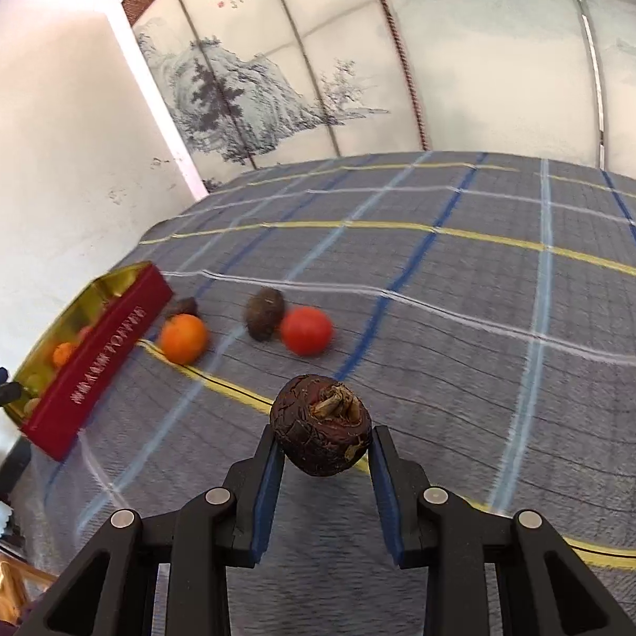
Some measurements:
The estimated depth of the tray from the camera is 25.9 cm.
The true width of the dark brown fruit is 4.0 cm.
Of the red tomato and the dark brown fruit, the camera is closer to the dark brown fruit.
